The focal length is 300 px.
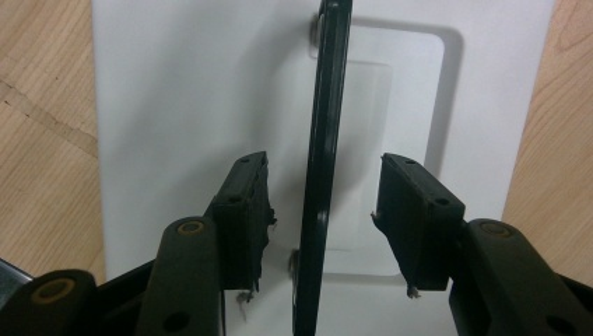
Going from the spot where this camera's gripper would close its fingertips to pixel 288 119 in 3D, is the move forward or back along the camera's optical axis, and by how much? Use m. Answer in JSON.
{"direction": "forward", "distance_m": 0.022}

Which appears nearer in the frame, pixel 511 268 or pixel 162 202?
pixel 511 268

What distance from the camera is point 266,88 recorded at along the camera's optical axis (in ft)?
0.428

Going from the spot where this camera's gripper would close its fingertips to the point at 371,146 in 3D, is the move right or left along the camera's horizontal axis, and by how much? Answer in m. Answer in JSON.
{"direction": "right", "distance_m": 0.024}

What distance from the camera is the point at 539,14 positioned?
129 millimetres

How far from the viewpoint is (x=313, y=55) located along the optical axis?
128mm

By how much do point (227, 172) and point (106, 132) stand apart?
5.4 cm

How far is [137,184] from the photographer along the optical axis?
0.442 ft

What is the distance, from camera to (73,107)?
0.144 m

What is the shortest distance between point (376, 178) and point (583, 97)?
0.356 feet

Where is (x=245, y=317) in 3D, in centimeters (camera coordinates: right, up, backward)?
(-2.6, -7.7, -15.6)

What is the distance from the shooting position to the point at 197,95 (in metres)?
0.129

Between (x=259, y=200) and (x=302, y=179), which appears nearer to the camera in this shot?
(x=259, y=200)

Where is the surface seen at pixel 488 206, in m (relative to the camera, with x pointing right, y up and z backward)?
(0.093, -0.019, -0.145)

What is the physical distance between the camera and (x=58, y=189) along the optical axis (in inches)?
6.02

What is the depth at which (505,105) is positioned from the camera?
134mm

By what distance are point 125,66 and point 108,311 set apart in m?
0.100

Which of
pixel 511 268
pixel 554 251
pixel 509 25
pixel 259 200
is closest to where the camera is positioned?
pixel 511 268

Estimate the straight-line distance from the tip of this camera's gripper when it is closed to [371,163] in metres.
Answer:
0.038

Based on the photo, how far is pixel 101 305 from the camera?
0.062 metres

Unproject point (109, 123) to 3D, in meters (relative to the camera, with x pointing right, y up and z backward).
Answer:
(-0.079, 0.019, -0.128)

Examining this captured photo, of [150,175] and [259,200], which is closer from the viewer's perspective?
[259,200]

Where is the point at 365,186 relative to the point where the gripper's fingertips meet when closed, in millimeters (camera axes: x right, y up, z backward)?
(22, -2, -29)

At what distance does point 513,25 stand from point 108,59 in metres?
0.171

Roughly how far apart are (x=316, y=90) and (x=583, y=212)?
181 millimetres

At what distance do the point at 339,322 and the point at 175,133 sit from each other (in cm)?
12.2

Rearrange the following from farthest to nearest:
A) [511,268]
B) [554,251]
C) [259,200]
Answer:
[554,251] → [259,200] → [511,268]
